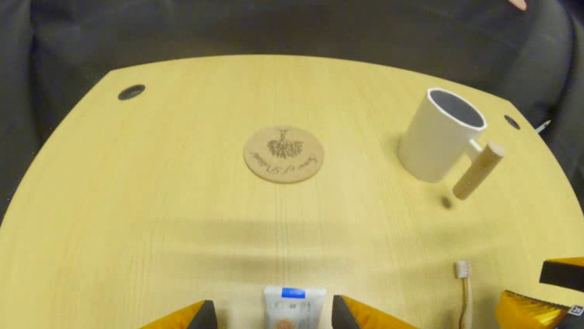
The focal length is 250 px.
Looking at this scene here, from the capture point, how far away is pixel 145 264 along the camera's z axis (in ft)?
0.580

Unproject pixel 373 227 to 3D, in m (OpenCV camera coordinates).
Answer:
(0.080, 0.067, 0.227)

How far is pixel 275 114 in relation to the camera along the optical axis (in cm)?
34.8

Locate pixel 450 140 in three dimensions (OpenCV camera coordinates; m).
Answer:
(0.166, -0.033, 0.224)

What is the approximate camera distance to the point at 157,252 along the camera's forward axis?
18.7 cm

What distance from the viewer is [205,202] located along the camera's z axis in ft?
0.763

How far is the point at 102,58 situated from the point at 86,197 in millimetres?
507

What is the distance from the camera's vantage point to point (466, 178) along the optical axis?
0.728 ft

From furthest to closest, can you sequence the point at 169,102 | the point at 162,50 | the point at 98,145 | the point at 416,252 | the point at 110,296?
the point at 162,50, the point at 169,102, the point at 98,145, the point at 416,252, the point at 110,296

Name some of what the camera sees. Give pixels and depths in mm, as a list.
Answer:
- toothbrush [463, 295]: 173 mm
- round wooden coaster [283, 153]: 290 mm

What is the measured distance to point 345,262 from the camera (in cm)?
19.9

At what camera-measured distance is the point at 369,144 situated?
1.037ft

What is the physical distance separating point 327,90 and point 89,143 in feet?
1.314

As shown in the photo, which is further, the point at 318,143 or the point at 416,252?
the point at 318,143

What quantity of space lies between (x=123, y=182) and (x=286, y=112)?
0.243m

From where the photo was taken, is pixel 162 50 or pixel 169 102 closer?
pixel 169 102

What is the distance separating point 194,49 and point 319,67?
28.7 centimetres

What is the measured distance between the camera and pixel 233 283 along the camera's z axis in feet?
0.578
